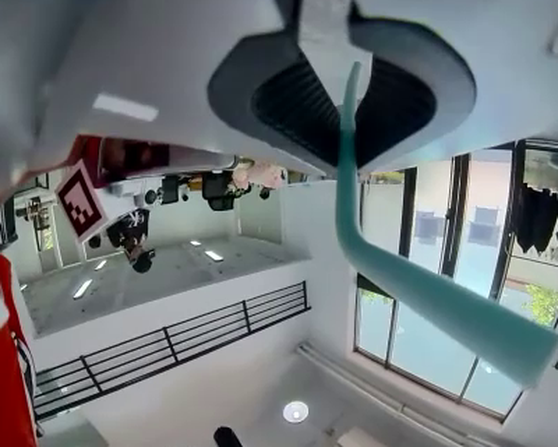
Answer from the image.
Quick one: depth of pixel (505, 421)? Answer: 98 centimetres.
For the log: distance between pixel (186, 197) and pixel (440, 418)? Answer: 912 centimetres.
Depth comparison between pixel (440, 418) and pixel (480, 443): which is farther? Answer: Pixel (440, 418).
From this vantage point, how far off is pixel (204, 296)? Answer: 368 centimetres.
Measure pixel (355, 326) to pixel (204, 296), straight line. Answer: 312 centimetres.
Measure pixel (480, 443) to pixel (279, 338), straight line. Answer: 460 centimetres.
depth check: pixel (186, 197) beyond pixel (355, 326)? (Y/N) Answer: Y.
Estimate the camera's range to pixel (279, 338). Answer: 450 centimetres.
